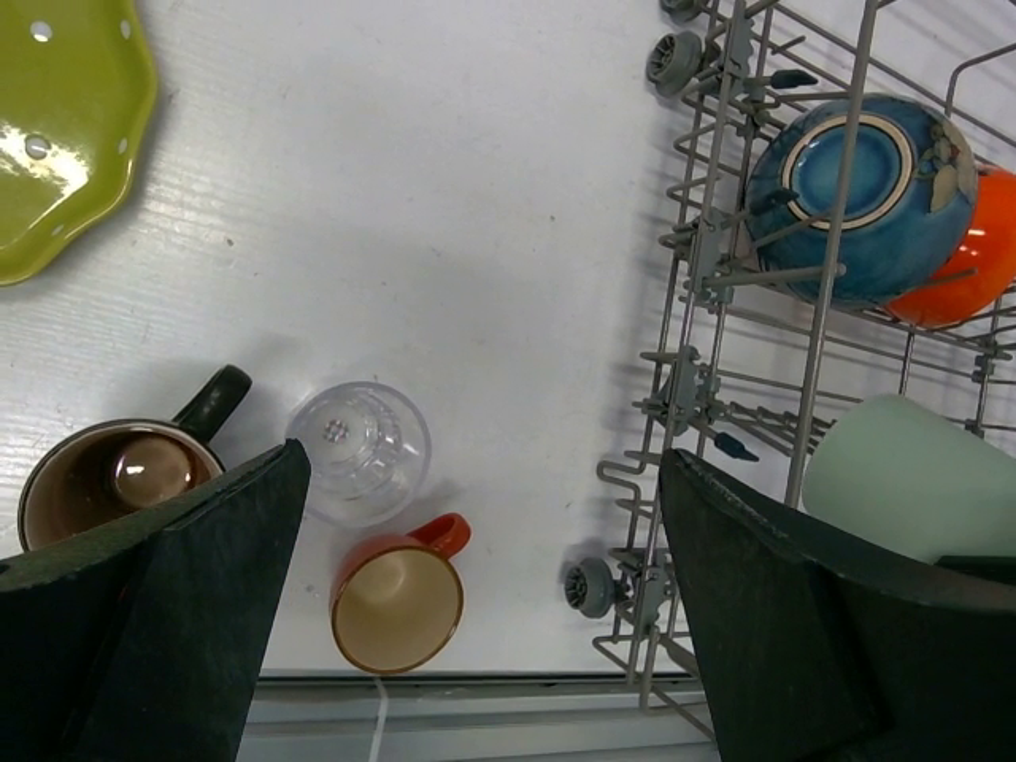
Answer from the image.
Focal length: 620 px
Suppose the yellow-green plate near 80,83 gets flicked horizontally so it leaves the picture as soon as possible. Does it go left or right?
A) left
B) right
A
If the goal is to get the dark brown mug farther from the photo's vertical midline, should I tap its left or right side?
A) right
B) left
A
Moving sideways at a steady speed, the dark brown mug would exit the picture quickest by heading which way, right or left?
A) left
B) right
A
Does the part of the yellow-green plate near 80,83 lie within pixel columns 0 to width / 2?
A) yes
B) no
A
